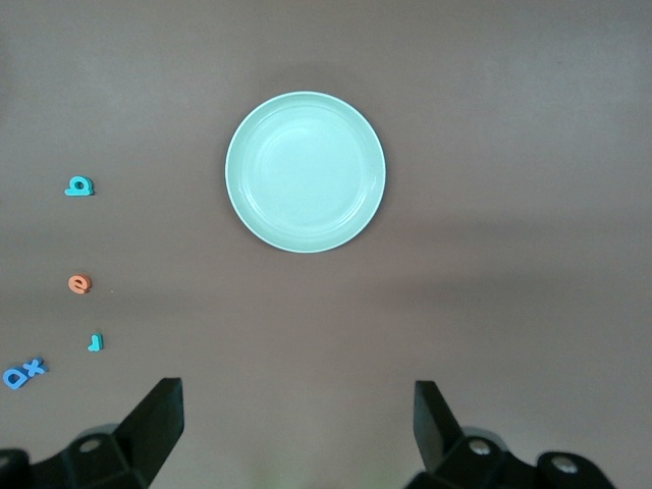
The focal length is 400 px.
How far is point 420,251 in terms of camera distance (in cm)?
54.1

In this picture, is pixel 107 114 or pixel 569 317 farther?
pixel 569 317

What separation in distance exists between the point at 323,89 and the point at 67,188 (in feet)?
1.165

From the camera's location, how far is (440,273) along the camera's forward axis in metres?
0.549

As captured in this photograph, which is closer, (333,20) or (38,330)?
(333,20)

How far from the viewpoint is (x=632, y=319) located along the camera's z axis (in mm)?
570

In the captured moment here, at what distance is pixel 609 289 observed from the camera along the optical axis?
1.831 ft

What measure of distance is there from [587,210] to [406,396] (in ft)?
1.207

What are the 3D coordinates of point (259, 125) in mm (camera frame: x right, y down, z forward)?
(-86, -149, 486)

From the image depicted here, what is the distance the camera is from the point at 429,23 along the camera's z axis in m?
0.472

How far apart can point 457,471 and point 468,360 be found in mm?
531

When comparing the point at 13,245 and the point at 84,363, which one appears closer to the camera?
the point at 13,245

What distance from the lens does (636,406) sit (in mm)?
606

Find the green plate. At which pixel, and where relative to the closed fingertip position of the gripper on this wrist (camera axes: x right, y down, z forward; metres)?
[306,171], offset (-0.018, -0.156, 0.345)

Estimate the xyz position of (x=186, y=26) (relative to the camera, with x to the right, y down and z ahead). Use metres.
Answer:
(-0.170, -0.263, 0.468)

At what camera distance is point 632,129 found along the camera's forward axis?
0.505 metres

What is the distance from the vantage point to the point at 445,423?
117 millimetres

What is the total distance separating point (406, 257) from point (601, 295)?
0.951 ft
